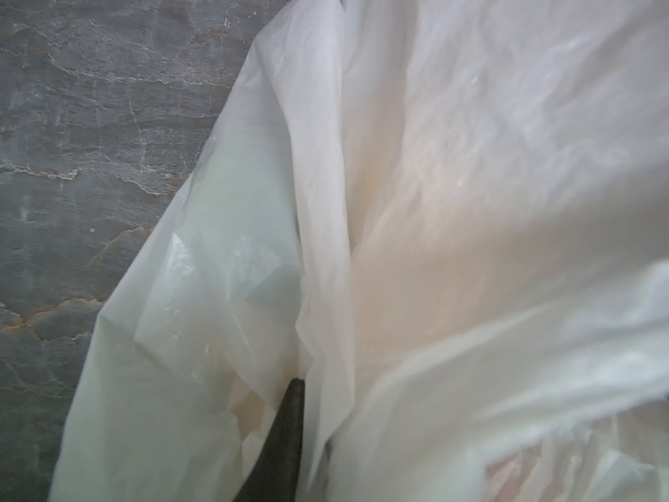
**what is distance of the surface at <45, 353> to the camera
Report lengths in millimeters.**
113

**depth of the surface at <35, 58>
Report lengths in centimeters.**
13.5

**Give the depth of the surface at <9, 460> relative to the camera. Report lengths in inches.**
4.1

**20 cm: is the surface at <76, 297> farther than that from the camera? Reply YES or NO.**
NO

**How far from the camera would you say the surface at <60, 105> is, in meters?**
0.133

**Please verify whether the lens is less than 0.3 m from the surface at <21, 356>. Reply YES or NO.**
YES

